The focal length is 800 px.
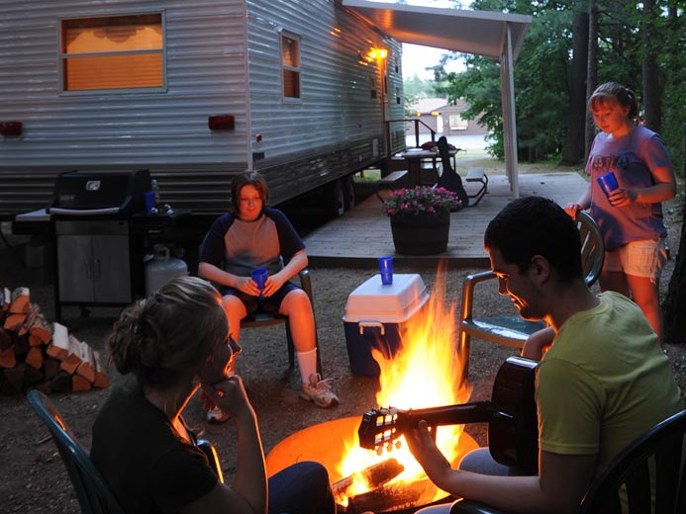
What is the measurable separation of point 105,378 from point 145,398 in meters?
3.06

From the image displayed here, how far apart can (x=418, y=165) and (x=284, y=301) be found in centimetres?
1032

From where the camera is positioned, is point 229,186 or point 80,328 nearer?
point 80,328

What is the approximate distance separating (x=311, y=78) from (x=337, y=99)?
4.91ft

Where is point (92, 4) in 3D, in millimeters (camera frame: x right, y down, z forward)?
(-2293, -2316, 7260)

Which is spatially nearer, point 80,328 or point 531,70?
point 80,328

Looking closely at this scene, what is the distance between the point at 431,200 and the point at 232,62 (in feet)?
7.44

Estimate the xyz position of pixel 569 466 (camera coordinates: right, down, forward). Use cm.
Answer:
(42, 39, 148)

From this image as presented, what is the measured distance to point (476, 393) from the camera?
13.9 feet

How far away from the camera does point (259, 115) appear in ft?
24.3

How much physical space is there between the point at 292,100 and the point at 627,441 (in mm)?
7524

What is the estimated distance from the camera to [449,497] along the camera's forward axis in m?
2.16

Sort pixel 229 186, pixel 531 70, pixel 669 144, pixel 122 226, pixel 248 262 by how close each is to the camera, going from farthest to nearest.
pixel 531 70
pixel 669 144
pixel 229 186
pixel 122 226
pixel 248 262

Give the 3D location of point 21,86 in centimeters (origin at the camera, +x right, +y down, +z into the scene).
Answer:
(-307, -163, 755)

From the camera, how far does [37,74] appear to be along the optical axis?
295 inches

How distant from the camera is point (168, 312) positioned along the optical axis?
1718 mm

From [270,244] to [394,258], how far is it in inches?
128

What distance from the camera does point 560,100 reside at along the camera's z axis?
863 inches

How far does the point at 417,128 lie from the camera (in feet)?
55.8

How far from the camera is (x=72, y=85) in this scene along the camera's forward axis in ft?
24.8

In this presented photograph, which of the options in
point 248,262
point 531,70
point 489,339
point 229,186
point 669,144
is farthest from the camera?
point 531,70

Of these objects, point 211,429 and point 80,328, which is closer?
point 211,429

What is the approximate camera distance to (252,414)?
189 centimetres
